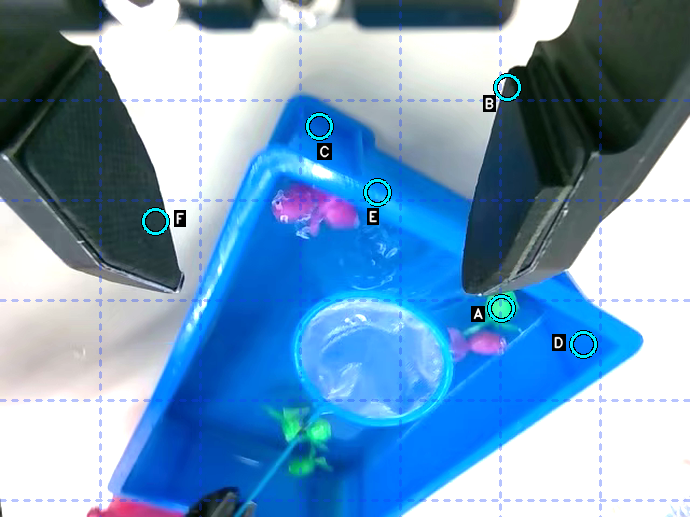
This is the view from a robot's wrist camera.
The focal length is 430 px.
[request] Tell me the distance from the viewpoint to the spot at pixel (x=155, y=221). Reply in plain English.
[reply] Roughly 90 mm from the viewpoint.
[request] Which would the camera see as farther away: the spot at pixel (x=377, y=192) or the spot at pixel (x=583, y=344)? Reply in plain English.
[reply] Farther: the spot at pixel (x=583, y=344)
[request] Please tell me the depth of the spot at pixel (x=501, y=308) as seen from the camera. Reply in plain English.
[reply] Its depth is about 235 mm.
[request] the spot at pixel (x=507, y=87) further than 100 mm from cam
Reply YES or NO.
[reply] NO
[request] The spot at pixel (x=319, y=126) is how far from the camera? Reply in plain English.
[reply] Depth: 186 mm.
